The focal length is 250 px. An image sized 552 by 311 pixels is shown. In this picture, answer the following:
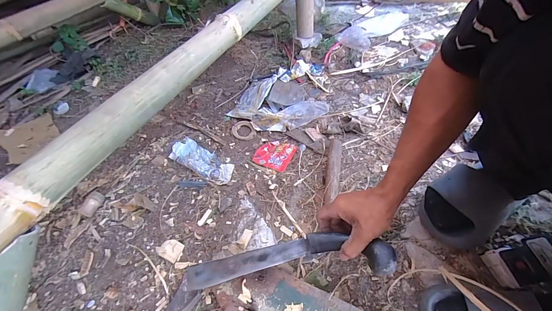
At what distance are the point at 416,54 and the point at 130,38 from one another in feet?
4.28

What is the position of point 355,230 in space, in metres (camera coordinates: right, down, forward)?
(0.120, 0.114, 0.388)

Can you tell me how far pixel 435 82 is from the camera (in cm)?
35.1

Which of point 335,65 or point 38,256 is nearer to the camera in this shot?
point 38,256

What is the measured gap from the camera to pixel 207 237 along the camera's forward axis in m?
0.57

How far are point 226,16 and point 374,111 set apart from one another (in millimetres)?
504

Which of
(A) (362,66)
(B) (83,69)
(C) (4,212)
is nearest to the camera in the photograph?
(C) (4,212)

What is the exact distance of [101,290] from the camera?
20.31 inches

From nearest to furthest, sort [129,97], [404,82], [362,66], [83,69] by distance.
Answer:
[129,97] < [404,82] < [362,66] < [83,69]

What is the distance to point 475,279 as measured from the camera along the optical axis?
45.2 centimetres

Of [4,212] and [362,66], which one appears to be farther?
[362,66]

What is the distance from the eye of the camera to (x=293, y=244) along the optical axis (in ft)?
1.44

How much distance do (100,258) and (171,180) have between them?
226 millimetres

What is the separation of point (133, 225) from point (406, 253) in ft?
1.95

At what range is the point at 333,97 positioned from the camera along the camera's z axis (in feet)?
2.84

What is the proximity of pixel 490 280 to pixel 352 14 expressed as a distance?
122.6 centimetres

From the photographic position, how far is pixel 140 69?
1.05 metres

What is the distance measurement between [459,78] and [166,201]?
25.02 inches

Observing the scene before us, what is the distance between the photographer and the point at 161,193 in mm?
660

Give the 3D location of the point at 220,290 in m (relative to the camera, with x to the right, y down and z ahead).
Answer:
(-0.099, 0.240, 0.453)

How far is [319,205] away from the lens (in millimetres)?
596

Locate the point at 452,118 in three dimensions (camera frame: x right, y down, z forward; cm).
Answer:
(23.8, -5.0, 34.3)
